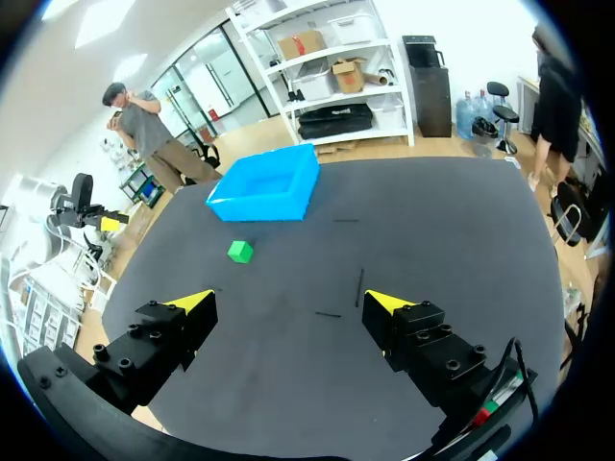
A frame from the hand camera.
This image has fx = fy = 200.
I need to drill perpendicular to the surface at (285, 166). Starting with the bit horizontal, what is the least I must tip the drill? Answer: 6 degrees
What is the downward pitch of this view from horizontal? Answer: 47 degrees
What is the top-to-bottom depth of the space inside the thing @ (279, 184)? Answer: 7 centimetres
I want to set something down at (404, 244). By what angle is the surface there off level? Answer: 0 degrees
